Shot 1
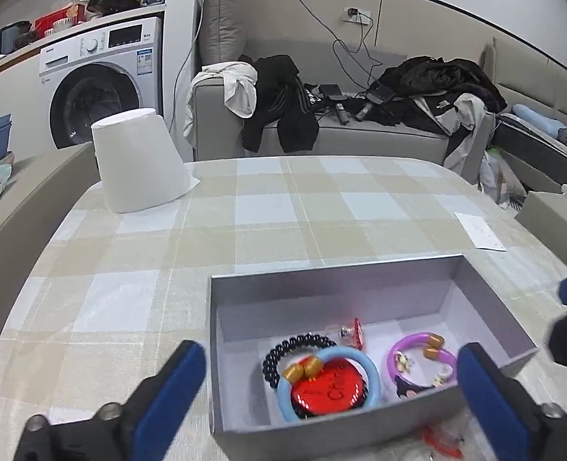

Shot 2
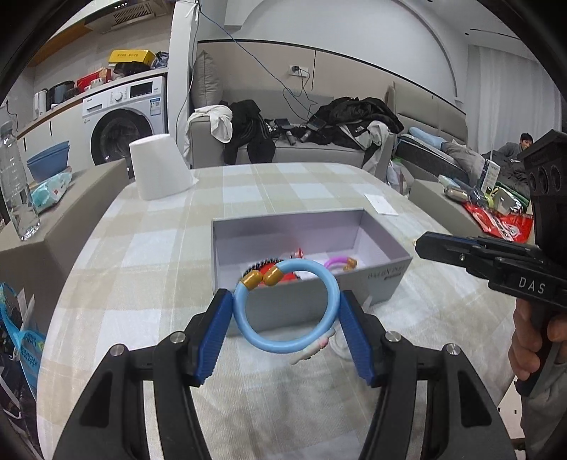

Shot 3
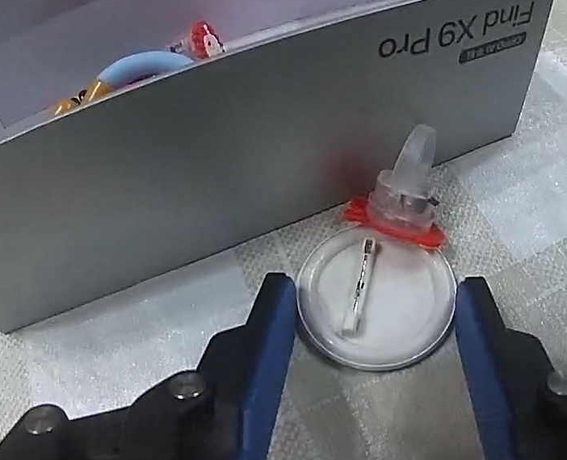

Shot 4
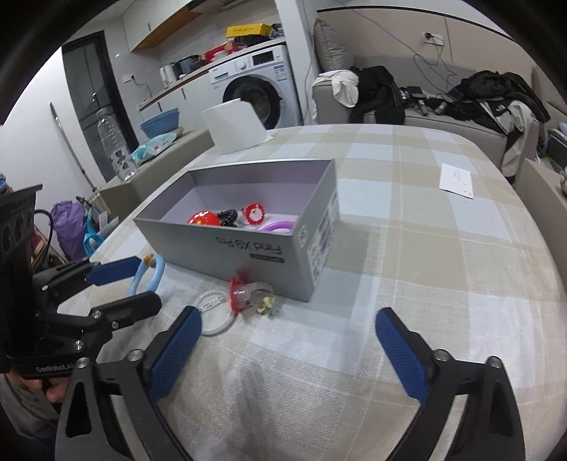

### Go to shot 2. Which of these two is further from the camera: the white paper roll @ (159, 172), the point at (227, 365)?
The white paper roll @ (159, 172) sits farther back.

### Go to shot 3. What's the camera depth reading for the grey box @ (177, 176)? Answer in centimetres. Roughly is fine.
11 cm.

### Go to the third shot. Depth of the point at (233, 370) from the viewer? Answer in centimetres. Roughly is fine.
I'd estimate 9 cm.

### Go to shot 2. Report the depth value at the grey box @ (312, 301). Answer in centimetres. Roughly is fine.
Depth: 17 cm.

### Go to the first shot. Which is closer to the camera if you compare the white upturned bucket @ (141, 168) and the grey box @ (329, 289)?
the grey box

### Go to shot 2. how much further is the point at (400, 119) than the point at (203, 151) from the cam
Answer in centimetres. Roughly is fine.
About 70 cm further away.

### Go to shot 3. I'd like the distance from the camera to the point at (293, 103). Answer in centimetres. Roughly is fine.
Roughly 11 cm.

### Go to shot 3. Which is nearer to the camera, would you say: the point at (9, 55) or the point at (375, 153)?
The point at (375, 153), it seems.

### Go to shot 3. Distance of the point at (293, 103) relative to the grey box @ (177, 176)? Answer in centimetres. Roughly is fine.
approx 3 cm

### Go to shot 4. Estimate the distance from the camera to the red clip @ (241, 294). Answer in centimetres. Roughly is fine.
That's 15 cm.

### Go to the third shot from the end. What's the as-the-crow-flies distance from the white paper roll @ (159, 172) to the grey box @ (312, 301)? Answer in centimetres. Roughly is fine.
The distance is about 37 cm.

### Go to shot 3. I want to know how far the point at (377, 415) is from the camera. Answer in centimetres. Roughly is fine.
It's about 11 cm away.

